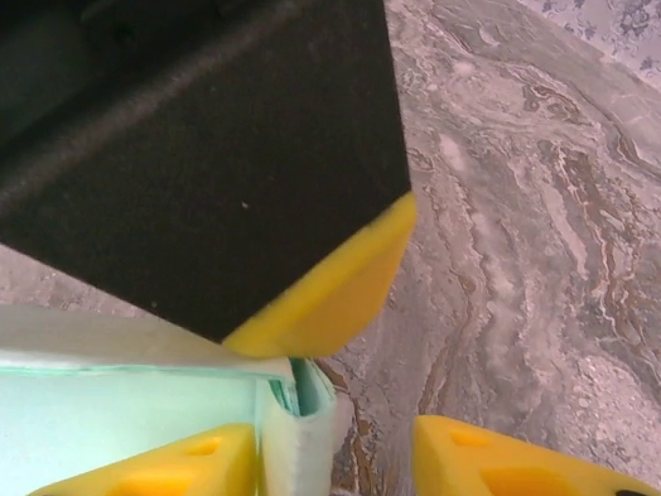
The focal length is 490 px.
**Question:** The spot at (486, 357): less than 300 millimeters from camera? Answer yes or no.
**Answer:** yes

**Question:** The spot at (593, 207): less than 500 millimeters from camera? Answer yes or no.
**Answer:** yes

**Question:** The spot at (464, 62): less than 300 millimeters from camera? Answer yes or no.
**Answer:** no

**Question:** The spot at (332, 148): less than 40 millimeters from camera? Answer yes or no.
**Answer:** no

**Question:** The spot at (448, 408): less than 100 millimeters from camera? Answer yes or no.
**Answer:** no

